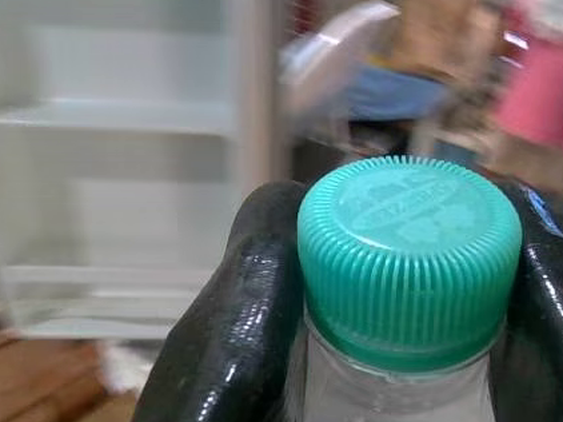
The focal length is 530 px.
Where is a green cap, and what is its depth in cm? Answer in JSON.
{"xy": [408, 241], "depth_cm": 6.6}
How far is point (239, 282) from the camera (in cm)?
6.4
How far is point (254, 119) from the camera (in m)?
0.685
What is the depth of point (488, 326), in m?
0.069
